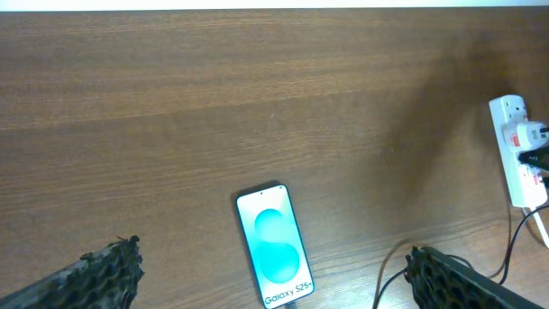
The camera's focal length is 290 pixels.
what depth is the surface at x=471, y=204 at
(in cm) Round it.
About 51 cm.
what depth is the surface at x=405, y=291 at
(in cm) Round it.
About 45 cm.
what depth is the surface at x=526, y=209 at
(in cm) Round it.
About 54 cm.
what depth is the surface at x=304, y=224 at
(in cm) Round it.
About 42 cm.
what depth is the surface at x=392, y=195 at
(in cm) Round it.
About 47 cm.
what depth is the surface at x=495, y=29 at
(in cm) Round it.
About 58 cm.
